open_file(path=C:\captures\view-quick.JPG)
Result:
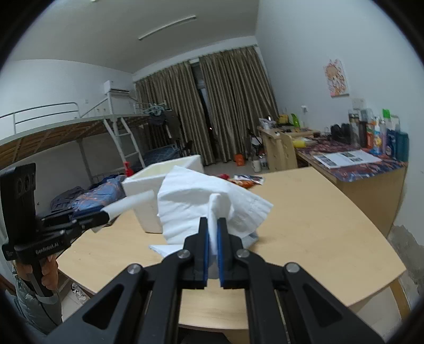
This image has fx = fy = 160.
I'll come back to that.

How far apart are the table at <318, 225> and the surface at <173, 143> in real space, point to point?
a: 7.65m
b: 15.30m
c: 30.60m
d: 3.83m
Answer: d: 3.83m
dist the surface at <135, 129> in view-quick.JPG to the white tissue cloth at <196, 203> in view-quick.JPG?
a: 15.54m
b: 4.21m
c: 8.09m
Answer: b: 4.21m
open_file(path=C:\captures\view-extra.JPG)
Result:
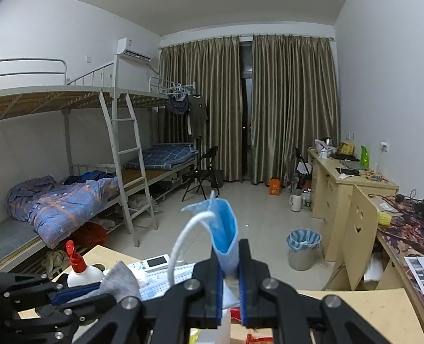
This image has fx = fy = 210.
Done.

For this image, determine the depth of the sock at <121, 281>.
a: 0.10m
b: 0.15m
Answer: b: 0.15m
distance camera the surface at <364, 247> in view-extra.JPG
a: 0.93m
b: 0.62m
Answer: b: 0.62m
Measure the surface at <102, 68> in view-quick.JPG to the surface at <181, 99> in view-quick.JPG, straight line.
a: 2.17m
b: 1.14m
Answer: a: 2.17m
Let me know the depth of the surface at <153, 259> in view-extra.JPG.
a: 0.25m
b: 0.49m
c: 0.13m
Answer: b: 0.49m
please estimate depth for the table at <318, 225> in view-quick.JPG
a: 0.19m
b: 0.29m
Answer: b: 0.29m
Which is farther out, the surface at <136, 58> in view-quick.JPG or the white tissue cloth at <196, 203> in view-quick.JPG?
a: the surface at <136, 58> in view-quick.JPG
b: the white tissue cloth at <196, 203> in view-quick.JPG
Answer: a: the surface at <136, 58> in view-quick.JPG
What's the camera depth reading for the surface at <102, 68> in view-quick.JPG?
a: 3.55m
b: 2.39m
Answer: b: 2.39m
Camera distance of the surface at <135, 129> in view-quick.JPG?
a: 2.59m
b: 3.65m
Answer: b: 3.65m
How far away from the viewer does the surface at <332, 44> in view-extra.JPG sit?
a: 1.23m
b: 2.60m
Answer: b: 2.60m
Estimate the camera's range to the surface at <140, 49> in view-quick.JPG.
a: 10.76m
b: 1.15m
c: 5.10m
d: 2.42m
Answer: d: 2.42m
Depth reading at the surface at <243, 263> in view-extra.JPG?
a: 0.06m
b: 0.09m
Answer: b: 0.09m
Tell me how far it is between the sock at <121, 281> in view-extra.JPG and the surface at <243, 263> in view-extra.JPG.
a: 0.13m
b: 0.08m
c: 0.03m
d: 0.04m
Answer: a: 0.13m
